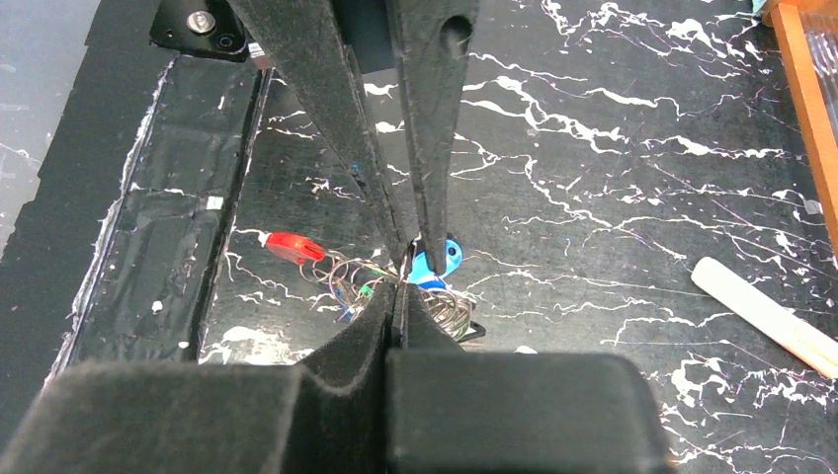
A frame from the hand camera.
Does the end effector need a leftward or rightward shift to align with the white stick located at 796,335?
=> Right.
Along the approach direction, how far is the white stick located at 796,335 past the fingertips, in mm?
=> ~54 mm.
